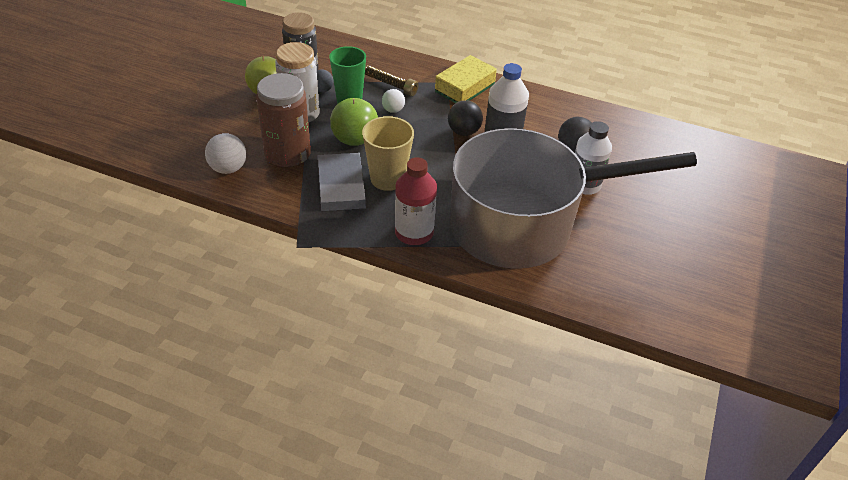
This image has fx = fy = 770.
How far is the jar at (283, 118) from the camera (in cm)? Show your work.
Physical span ≈ 15.5 cm
Edges: (278, 73), (289, 166)
Span in pixels = √((289 - 278)² + (166 - 73)²) = 94 px
Distance from the camera = focal length · physical span / span in pixels = 770 · 15.5 / 94 = 127.0 cm
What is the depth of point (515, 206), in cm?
126.1
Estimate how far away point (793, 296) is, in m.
1.156
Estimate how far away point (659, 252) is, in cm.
120.8
